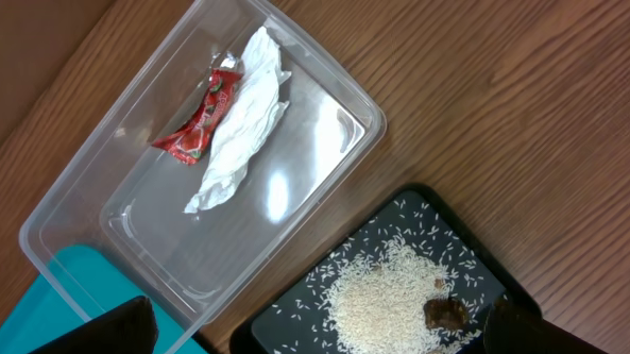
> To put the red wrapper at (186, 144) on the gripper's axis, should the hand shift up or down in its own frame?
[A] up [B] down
B
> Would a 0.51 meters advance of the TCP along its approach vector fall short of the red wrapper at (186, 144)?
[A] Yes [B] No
B
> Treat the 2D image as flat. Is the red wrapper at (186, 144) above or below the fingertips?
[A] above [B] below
A
